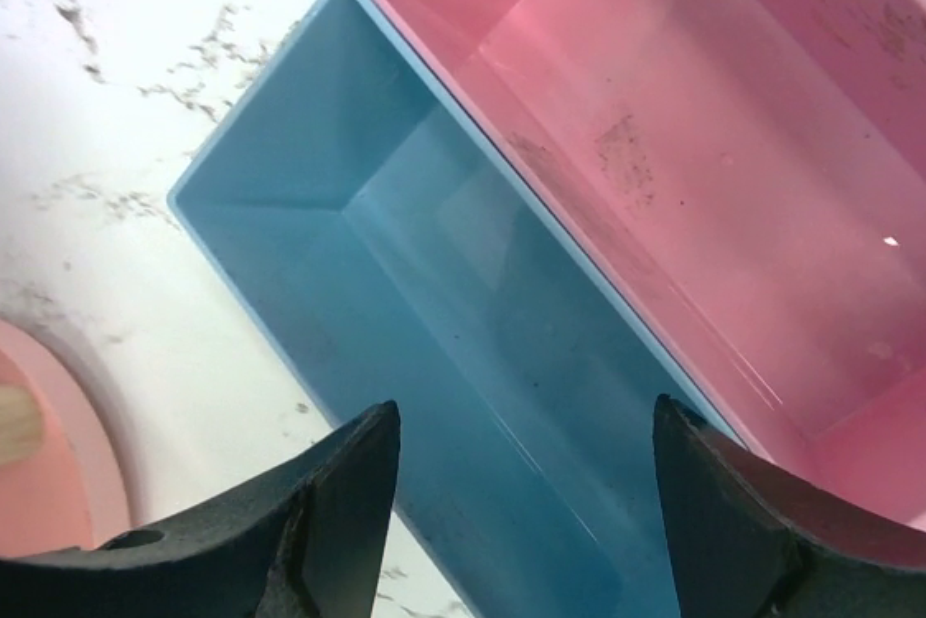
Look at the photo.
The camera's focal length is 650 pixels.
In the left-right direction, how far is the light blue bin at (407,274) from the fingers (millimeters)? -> Left 40 mm.
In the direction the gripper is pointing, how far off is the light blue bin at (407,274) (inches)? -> 2.9 in.
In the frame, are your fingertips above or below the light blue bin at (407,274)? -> Below.
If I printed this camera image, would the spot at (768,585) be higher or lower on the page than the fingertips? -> Lower.
